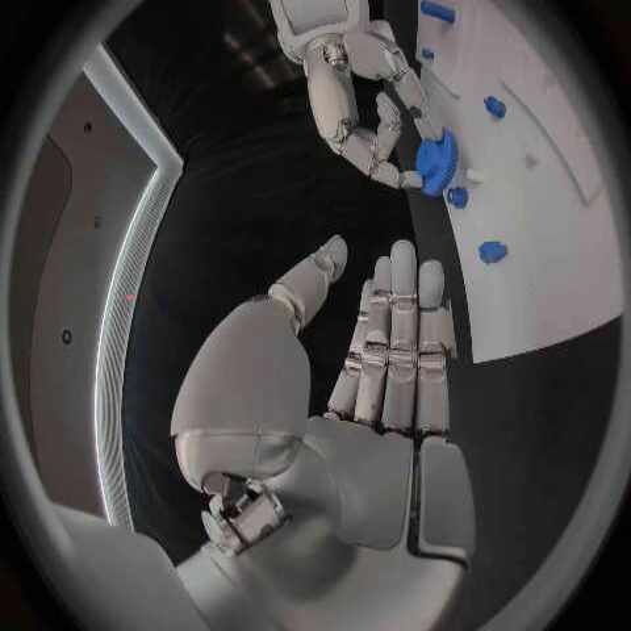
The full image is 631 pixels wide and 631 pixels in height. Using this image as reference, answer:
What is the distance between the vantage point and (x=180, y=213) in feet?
3.344

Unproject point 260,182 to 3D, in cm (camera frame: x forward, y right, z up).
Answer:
(94.7, -34.9, 65.1)

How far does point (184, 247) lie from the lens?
2.953 feet

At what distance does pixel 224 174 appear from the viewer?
105.2cm

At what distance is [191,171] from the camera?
1.188 m

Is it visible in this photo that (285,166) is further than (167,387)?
Yes

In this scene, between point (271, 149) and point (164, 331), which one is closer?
point (164, 331)

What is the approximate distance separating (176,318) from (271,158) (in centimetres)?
98.7

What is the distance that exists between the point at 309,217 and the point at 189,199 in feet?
3.358

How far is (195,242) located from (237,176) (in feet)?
1.512

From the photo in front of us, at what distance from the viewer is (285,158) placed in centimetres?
97.7

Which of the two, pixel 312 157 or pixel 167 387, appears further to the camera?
pixel 312 157

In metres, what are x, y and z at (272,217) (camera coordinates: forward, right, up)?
(0.848, -0.232, 0.400)

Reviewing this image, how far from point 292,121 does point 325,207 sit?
917mm

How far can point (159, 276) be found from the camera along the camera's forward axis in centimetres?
87.1

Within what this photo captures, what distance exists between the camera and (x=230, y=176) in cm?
102.5

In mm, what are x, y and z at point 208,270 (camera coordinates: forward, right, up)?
(819, -571, 188)

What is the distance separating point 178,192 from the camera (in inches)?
44.50

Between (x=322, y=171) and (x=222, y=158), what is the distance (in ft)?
3.034

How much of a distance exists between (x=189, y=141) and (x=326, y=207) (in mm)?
1545

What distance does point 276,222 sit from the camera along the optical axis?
83.4 cm
